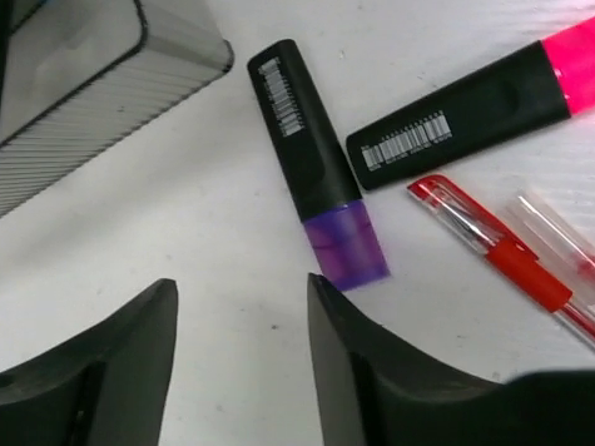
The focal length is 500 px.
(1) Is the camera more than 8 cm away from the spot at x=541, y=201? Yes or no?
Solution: yes
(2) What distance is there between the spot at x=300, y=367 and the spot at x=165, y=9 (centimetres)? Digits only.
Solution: 15.8
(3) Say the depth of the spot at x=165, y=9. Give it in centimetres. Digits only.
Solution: 13.5
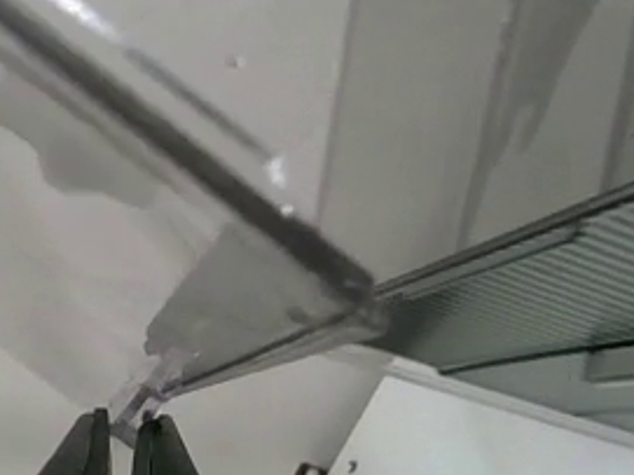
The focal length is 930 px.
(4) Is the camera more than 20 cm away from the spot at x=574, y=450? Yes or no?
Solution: yes
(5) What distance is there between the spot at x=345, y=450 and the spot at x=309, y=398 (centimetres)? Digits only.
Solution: 4.9
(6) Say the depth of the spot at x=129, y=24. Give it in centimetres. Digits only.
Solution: 54.5
